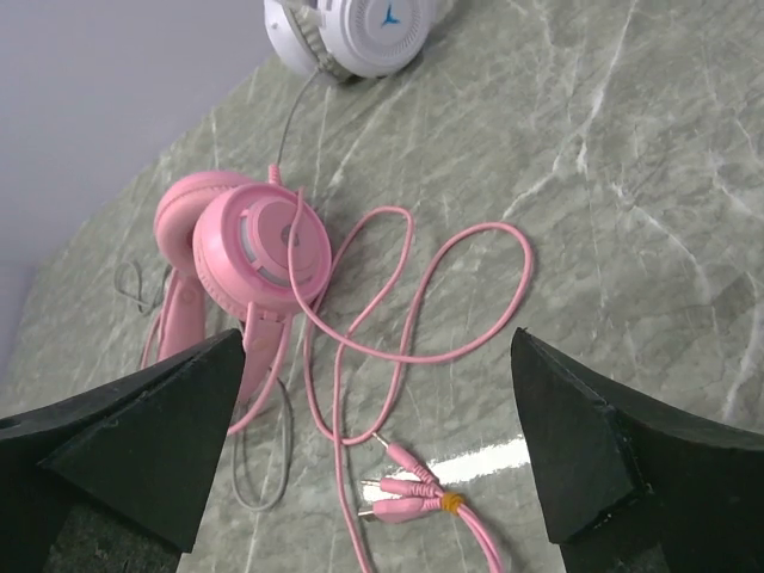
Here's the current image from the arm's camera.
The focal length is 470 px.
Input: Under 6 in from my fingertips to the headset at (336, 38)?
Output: No
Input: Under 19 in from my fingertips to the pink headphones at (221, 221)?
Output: Yes
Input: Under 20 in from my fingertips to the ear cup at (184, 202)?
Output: Yes
